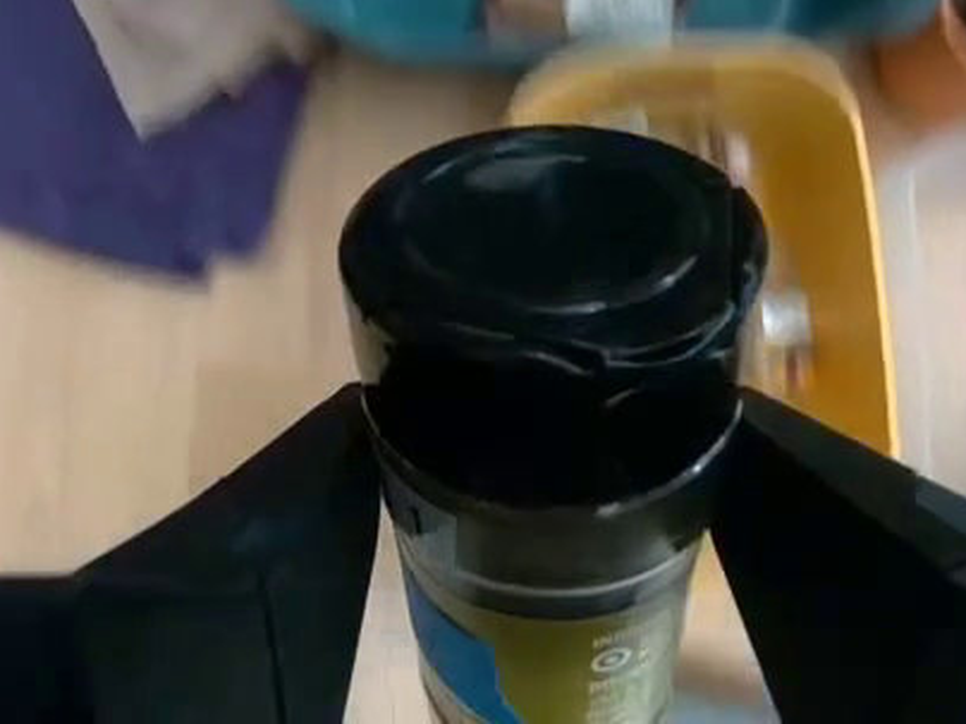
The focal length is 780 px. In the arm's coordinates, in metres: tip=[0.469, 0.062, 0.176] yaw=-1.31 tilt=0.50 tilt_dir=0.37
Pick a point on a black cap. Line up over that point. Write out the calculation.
Black cap: pixel (548, 247)
Going straight down, the gripper lands at: (528, 428)
Gap right in the picture ≈ 0.001 m
Gap up in the picture ≈ 0.019 m
Picture right, in the arm's axes = (cos(yaw), sin(yaw)) = (cos(-1.31), sin(-1.31)) = (0.258, -0.966)
Picture up, in the arm's axes = (-sin(yaw), cos(yaw)) = (0.966, 0.258)
Move = gap right × picture right + gap up × picture up = 0.001 × (0.258, -0.966) + 0.019 × (0.966, 0.258) = (0.019, 0.004) m
Goal = tip + move = (0.469, 0.062) + (0.019, 0.004) = (0.488, 0.066) m
Length of the move = √(0.019² + 0.004²) = 0.019 m
Lined up already (within 0.02 m)? 0.019 < 0.02, so yes
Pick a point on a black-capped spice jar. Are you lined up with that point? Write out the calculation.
Black-capped spice jar: pixel (553, 318)
Going straight down, the gripper lands at: (528, 428)
Gap right in the picture ≈ 0.001 m
Gap up in the picture ≈ 0.011 m
Picture right, in the arm's axes = (cos(yaw), sin(yaw)) = (cos(-1.31), sin(-1.31)) = (0.258, -0.966)
Picture up, in the arm's axes = (-sin(yaw), cos(yaw)) = (0.966, 0.258)
Move = gap right × picture right + gap up × picture up = 0.001 × (0.258, -0.966) + 0.011 × (0.966, 0.258) = (0.011, 0.002) m
Goal = tip + move = (0.469, 0.062) + (0.011, 0.002) = (0.480, 0.064) m
Length of the move = √(0.011² + 0.002²) = 0.011 m
Lined up (within 0.02 m)? 0.011 < 0.02, so yes
